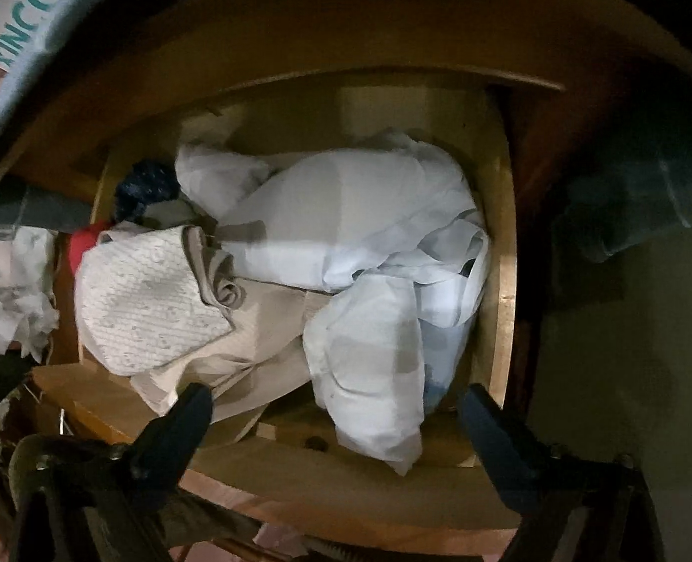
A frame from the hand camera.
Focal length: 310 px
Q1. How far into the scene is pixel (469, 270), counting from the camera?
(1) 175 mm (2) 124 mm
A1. (1) 175 mm

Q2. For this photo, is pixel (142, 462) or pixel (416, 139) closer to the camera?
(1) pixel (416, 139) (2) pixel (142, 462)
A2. (2) pixel (142, 462)

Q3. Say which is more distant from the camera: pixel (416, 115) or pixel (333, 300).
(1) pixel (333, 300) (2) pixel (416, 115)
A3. (2) pixel (416, 115)

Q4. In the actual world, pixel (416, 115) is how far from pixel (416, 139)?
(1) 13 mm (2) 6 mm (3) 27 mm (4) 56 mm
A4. (3) 27 mm

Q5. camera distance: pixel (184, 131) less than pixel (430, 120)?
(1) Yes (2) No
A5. (2) No

